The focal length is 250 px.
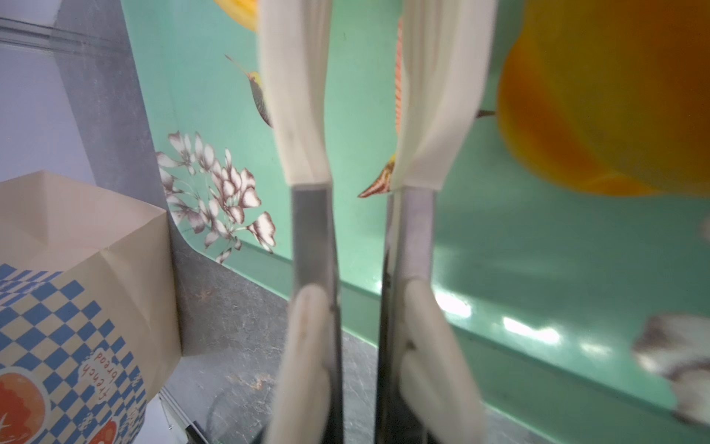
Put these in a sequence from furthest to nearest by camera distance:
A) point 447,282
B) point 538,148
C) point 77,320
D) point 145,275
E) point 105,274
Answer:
1. point 145,275
2. point 105,274
3. point 77,320
4. point 447,282
5. point 538,148

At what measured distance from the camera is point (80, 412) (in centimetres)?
22.8

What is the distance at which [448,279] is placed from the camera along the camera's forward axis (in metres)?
0.11

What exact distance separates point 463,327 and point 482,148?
0.07 m

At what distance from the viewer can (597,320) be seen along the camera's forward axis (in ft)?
0.26

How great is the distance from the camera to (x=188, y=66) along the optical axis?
0.598ft

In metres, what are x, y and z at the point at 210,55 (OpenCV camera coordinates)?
(-0.097, -0.097, 0.164)

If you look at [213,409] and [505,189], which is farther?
[213,409]

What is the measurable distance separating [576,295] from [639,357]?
23 millimetres

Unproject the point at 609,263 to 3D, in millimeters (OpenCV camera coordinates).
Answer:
(75, 14, 75)

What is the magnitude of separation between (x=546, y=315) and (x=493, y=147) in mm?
59

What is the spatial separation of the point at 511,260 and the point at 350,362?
0.407 feet

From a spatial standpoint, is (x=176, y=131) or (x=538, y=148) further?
(x=176, y=131)

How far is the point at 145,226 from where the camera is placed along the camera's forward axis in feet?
0.92

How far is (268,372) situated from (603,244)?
269 millimetres

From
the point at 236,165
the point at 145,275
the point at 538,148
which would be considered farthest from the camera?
the point at 145,275

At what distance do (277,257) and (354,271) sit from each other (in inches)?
2.73

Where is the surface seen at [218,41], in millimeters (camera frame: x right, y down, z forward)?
(-88, -101, 155)

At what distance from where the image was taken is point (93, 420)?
9.45 inches

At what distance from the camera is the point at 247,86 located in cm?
15.0

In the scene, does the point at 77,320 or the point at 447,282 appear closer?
the point at 447,282

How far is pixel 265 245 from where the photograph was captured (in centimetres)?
18.3

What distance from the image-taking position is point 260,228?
0.18m
